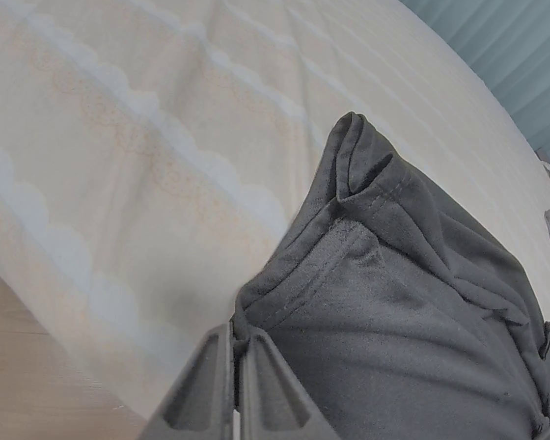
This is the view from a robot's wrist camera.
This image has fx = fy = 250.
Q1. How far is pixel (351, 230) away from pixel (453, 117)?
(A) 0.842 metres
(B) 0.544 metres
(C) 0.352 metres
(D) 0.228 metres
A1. C

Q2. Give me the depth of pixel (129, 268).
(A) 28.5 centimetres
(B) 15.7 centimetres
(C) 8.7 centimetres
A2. C

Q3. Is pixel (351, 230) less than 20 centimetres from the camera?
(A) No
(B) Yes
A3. B

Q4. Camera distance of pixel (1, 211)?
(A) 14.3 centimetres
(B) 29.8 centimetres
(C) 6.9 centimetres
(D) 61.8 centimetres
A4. C

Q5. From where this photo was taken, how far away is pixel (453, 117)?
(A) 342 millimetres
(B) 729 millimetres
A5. A

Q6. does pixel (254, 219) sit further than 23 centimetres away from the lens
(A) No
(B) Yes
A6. A

